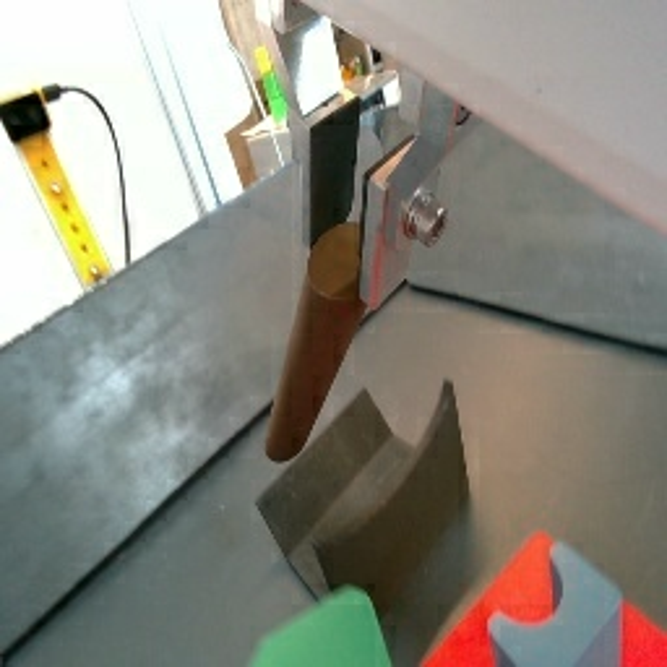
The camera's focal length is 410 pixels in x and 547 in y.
Report the point-to-point distance between the surface at 457,241 and the surface at 56,254. Use cm. Answer: 50.6
how far away is the surface at 293,587 from the camera in this shot
Use cm. Answer: 29.5
Distance of the surface at 321,504 from the lens? Use cm. Answer: 32.4
Need the farther of the surface at 37,280 and the surface at 222,399 from the camera. Answer: surface at 37,280
Depth estimate for the surface at 56,254, please. Use cm. Answer: 52.0
am i right that the surface at 457,241 is further from camera than the surface at 465,347 Answer: Yes.
